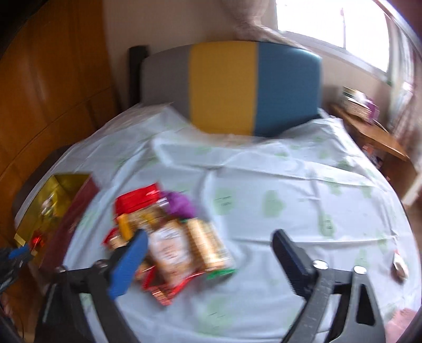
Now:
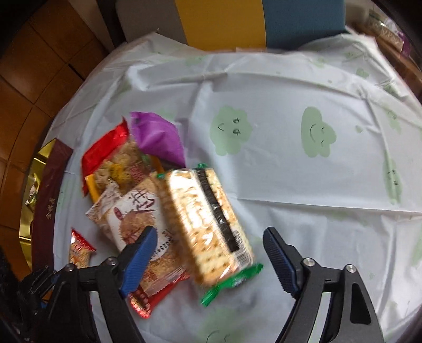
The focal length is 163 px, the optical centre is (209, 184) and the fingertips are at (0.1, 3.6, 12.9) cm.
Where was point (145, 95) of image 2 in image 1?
[169, 169]
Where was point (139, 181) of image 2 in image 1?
[167, 224]
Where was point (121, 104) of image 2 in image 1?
[150, 170]
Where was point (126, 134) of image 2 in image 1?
[156, 193]
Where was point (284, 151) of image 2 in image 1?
[252, 214]
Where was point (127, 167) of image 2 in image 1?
[157, 217]
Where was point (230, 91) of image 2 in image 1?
[225, 178]
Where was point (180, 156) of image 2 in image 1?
[194, 214]
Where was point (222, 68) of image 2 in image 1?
[221, 161]
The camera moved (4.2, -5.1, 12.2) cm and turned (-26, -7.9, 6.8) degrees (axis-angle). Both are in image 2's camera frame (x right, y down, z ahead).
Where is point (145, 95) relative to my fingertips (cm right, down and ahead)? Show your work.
Match in image 1: (169, 169)
Lens distortion: too large to triangulate
Depth by eye ~ 20.5 cm
Right of the camera ~ -9.7 cm
Down from the camera ~ -13.5 cm
From the fingertips = (right, down, depth) - fingertips = (-9.7, -13.5, 20.5) - (0.1, 3.6, 12.9) = (-9.8, -17.1, 7.6) cm
Between the fingers? no
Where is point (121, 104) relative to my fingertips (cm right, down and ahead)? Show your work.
Match in image 1: (150, 170)
Lens distortion: too large to triangulate
Depth by eye ~ 21.5 cm
Right of the camera ~ -14.5 cm
Down from the camera ~ -13.2 cm
From the fingertips = (right, down, depth) - fingertips = (-14.5, -13.2, 21.5) - (0.1, 3.6, 12.9) = (-14.6, -16.8, 8.6) cm
Between the fingers? no
